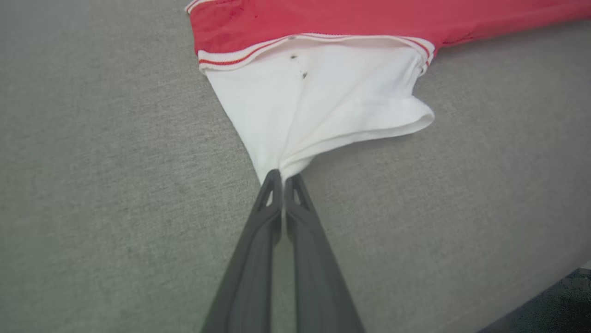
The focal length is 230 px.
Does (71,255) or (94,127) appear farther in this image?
(94,127)

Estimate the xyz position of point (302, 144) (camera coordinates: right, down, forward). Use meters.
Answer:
(0.004, -0.008, 0.124)

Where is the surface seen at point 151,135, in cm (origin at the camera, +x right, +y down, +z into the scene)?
(-9.3, -1.5, 14.4)

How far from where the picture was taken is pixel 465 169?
14.5 cm

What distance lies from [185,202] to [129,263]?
1.64 inches

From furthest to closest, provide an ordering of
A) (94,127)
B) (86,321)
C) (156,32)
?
1. (156,32)
2. (94,127)
3. (86,321)

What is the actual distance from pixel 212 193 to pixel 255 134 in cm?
4.3

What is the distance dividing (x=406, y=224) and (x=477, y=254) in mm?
42

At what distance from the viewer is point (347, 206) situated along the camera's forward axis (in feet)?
0.438

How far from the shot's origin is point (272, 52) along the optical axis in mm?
172

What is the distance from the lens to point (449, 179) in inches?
5.60

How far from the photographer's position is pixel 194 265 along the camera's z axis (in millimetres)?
118

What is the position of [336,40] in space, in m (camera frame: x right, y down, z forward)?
(0.031, -0.091, 0.172)

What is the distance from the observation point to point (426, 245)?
126mm

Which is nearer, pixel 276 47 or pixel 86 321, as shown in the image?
pixel 86 321

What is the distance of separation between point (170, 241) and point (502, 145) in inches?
8.69

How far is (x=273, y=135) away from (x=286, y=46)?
80 mm

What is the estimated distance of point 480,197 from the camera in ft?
0.453

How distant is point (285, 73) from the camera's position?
0.533 feet

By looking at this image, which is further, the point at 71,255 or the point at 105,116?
the point at 105,116

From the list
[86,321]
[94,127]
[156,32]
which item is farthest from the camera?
[156,32]

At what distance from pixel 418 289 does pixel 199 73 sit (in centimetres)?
19.6

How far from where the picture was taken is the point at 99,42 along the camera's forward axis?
7.38 inches
